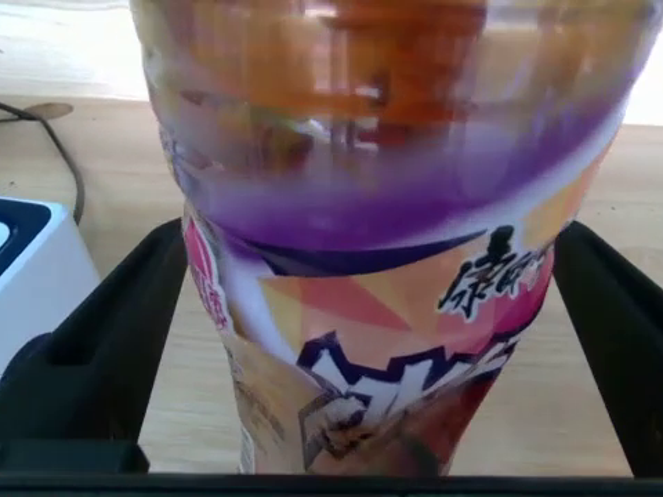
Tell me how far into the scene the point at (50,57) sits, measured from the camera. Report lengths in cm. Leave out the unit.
47.3

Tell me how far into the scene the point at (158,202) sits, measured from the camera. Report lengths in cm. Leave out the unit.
33.7

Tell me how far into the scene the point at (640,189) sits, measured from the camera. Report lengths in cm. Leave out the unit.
36.4

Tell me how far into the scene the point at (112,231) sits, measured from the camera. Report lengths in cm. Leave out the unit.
30.6

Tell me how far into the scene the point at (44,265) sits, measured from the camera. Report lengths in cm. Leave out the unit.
17.6

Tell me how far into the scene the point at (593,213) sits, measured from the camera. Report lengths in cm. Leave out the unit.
33.6

